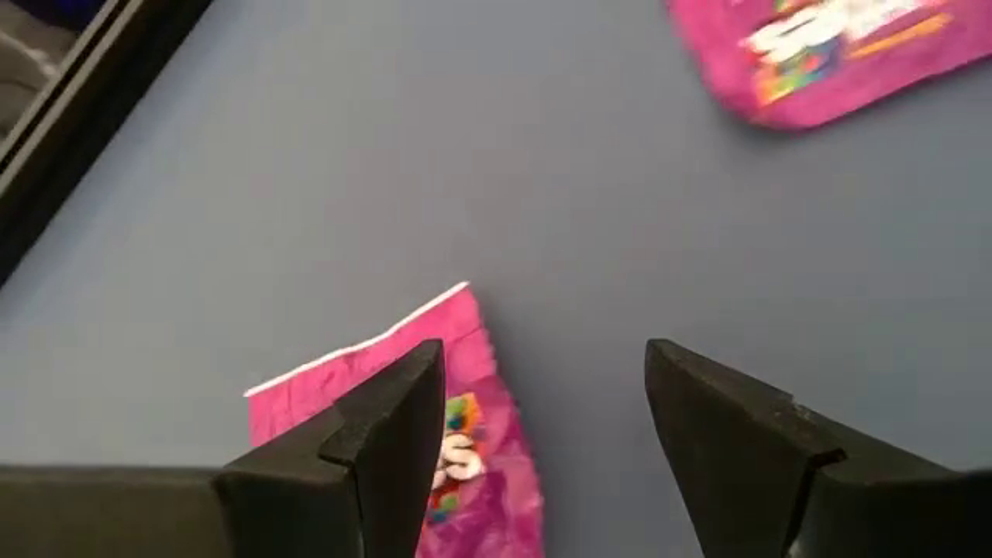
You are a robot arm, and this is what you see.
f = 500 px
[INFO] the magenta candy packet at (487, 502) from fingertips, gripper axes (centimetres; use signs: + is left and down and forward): [1.3, 3.2, -0.4]
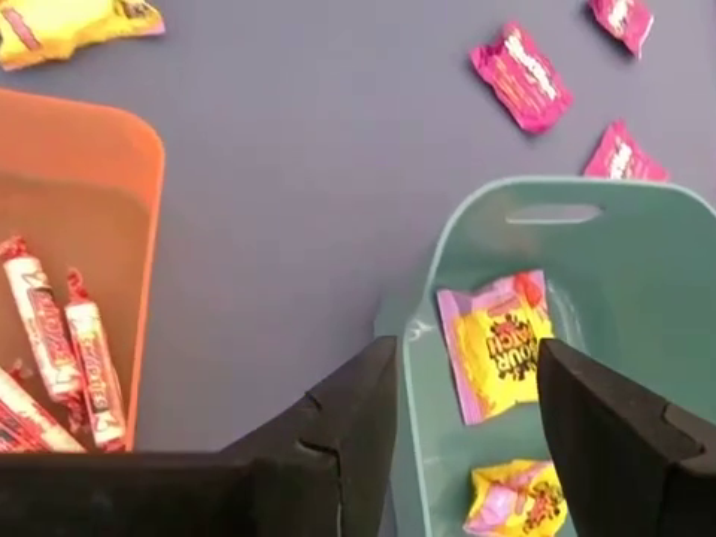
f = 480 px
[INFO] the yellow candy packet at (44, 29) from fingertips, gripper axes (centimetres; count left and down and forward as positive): [19.5, -8.3, 15.8]
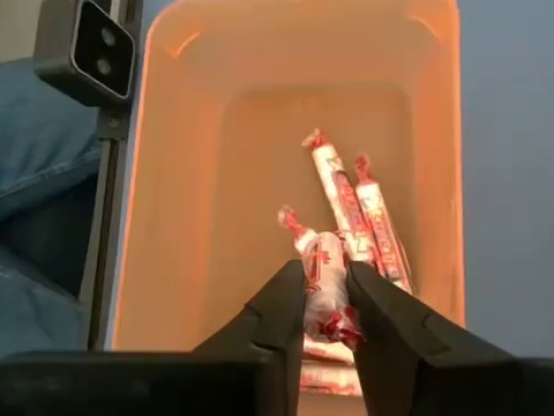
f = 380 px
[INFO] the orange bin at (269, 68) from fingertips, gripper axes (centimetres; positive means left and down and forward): [2.5, -5.6, 12.0]
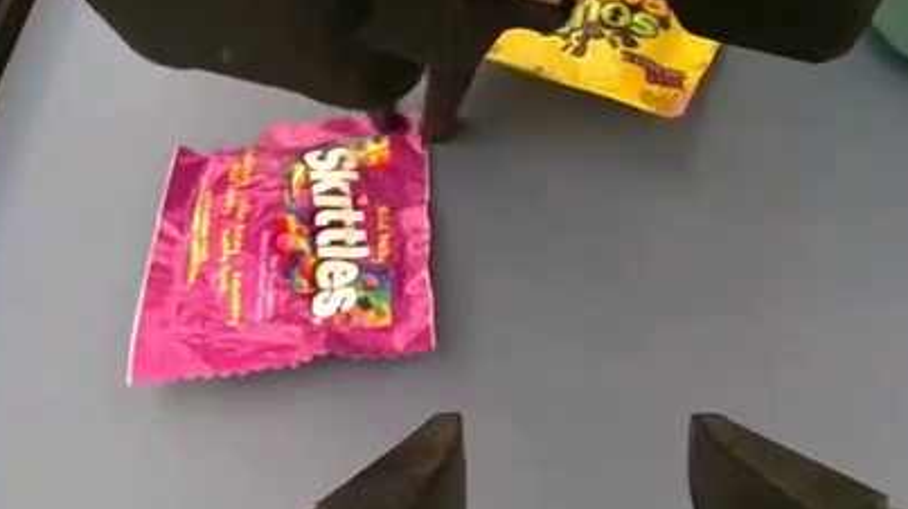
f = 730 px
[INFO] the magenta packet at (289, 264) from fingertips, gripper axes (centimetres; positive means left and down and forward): [7.0, -0.7, 8.9]
